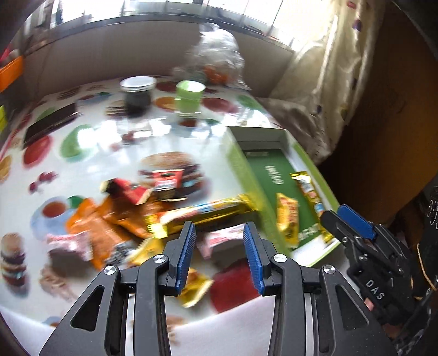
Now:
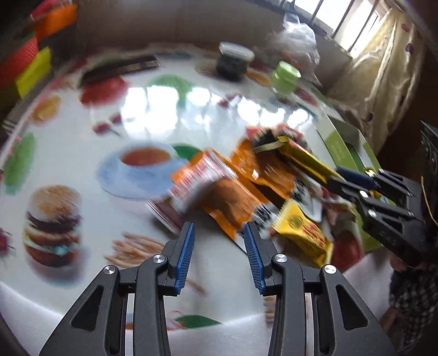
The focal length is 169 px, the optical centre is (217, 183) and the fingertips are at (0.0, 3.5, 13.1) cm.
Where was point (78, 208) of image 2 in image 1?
[23, 248]
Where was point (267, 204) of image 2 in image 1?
[126, 242]
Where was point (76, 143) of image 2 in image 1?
[19, 200]
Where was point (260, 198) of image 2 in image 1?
[122, 237]
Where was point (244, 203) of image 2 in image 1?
[106, 244]
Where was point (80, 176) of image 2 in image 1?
[23, 226]
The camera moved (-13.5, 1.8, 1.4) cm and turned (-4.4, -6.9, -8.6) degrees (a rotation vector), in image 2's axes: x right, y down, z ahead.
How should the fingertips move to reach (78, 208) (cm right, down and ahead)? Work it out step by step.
Match in image 1: (23, 248)
Lens distortion: too large to triangulate
Depth ≈ 11.5 cm
Right of the camera ≈ -12.9 cm
Down from the camera ≈ 2.2 cm
From the fingertips = (right, down, depth) − fingertips = (-12.9, 2.2, 11.5) − (0.0, 3.5, 13.1) = (-12.9, -1.3, -1.6) cm
Is that point where the fingertips would close? no
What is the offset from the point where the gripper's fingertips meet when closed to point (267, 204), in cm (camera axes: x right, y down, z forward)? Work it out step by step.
Match in image 1: (126, 242)
Lens distortion: too large to triangulate
Depth ≈ 15.7 cm
Right of the camera ≈ 4.8 cm
Down from the camera ≈ 1.9 cm
From the fingertips = (right, down, depth) − fingertips = (4.8, 1.9, 15.7) − (0.0, 3.5, 13.1) = (4.8, -1.6, 2.6) cm
Is that point where the fingertips would close? no
